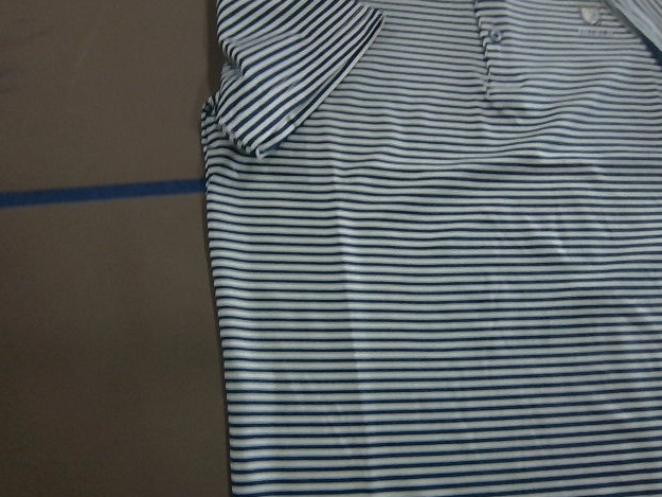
Q: What is the direct line distance between the point at (433, 471) and the point at (319, 340) (centimetres)?
A: 10.0
Q: Range to the point at (276, 215) (centimetres)?
A: 31.6
Q: How far off is the point at (46, 179) from whoever took this picture (centimetres)?
A: 30.4
Q: In this picture, how far from the camera is the point at (114, 450) (centimetres)?
A: 26.9
Q: From the point at (602, 249), how far is the point at (276, 215) (centimetres)?
A: 22.7
Q: What depth does the camera see the point at (433, 471) at (centimetres)?
A: 28.6
Q: Estimate the real-world distance between the point at (46, 179) and the point at (114, 450). Measure in centimetres.
A: 16.7
Q: Which lies at a shorter distance from the camera: the point at (319, 340) or the point at (556, 217)?
A: point at (319, 340)
